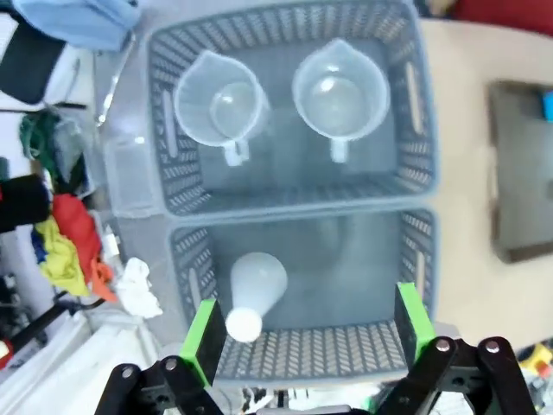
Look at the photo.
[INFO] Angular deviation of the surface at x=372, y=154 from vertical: 89°
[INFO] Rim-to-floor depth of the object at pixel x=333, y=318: 4.6 inches
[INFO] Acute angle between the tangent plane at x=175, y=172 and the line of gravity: 2°
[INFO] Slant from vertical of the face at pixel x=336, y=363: 2°
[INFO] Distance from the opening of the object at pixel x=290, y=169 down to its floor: 4.8 inches
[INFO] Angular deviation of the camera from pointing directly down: 13°
